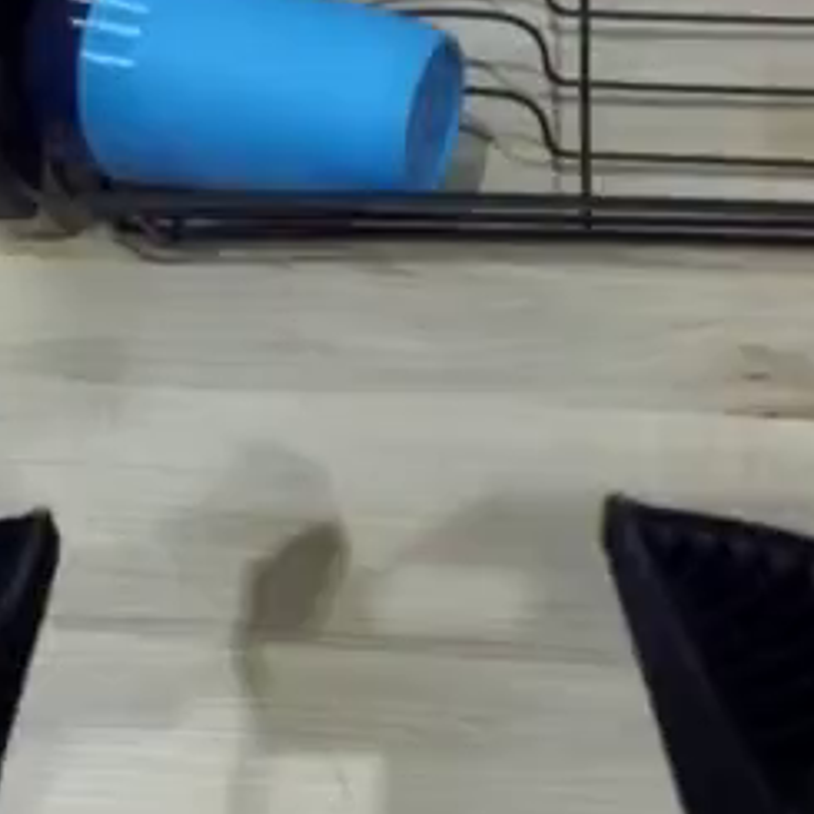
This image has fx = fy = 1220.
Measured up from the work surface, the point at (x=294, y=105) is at 0.102 m.
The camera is 0.437 m above the work surface.
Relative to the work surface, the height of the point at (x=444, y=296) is 0.000 m.
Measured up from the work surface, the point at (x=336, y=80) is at 0.107 m.
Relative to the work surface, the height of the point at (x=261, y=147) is 0.093 m.
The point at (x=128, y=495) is 0.000 m above the work surface.
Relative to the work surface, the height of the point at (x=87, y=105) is 0.088 m.
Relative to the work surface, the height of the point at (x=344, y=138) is 0.101 m.
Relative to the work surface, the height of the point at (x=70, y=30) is 0.095 m.
